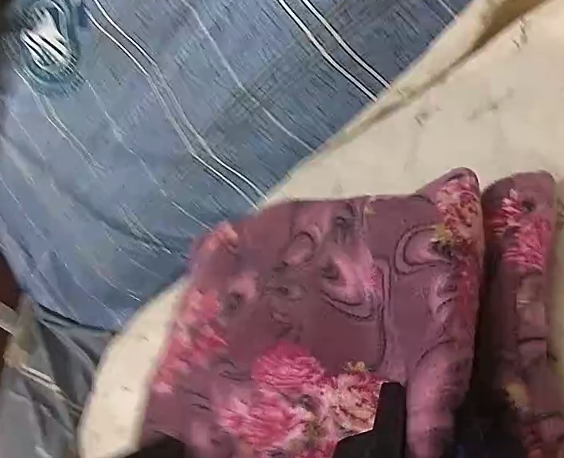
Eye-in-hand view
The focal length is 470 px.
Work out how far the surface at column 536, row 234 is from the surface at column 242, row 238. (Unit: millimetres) 122 mm
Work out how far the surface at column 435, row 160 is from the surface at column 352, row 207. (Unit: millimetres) 82 mm
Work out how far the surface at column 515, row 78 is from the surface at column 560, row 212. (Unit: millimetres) 87 mm
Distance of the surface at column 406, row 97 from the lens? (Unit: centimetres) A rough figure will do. 28 cm
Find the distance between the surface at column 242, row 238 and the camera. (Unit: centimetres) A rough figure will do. 20 cm
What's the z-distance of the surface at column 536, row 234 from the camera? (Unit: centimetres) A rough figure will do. 11 cm
